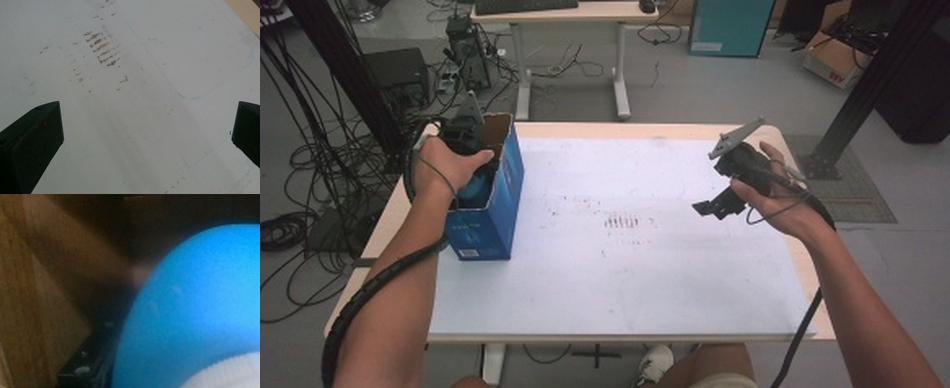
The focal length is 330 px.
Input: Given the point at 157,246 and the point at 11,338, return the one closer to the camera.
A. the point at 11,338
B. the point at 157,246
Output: A
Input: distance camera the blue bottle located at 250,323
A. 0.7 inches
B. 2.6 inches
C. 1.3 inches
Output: B
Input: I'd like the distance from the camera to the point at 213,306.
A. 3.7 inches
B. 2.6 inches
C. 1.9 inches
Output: B
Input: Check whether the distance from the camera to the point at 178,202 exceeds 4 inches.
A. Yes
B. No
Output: A
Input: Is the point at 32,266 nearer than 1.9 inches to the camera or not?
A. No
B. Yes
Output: A
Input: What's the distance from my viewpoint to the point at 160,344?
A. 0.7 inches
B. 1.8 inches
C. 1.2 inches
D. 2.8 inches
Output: D
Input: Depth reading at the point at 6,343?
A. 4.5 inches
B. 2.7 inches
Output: B
